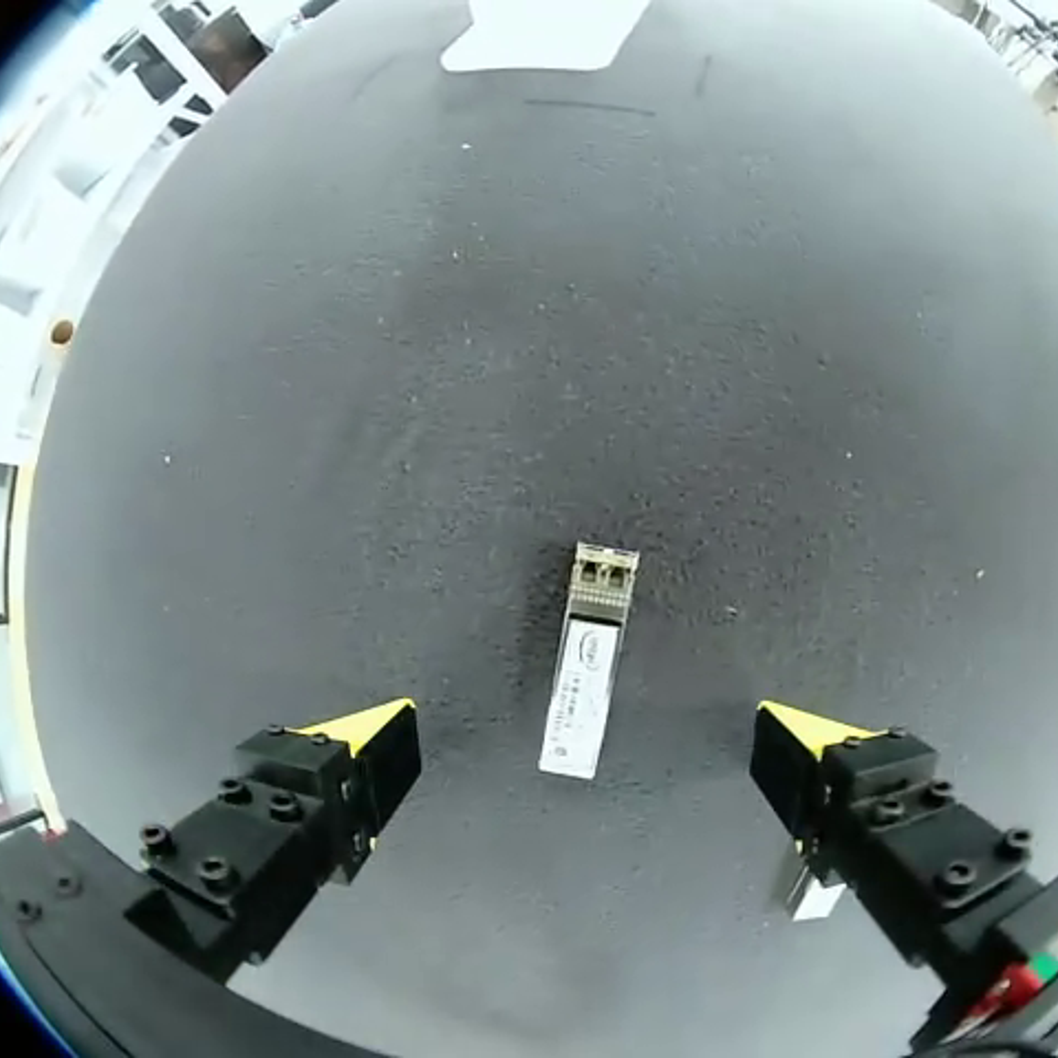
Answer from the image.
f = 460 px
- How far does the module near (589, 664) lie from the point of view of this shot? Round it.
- Its depth is about 11 cm.
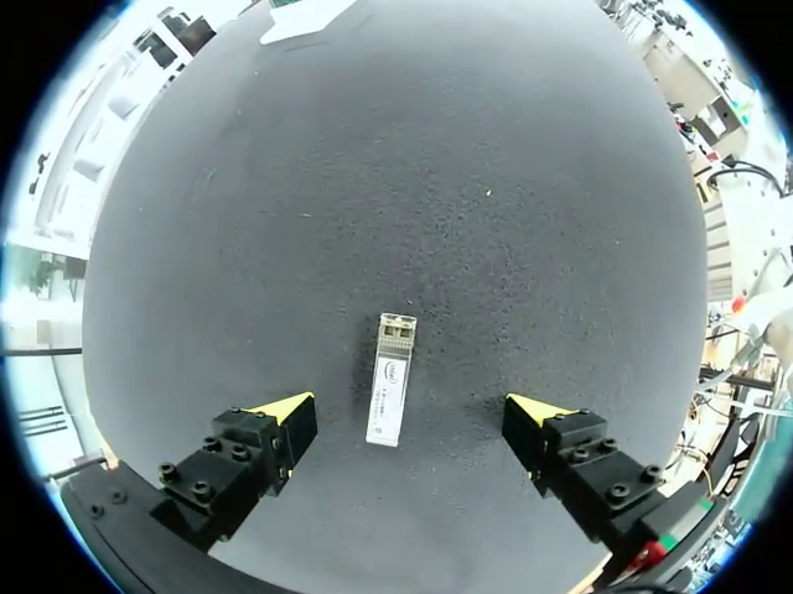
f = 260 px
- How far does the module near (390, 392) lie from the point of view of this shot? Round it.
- Its depth is about 10 cm.
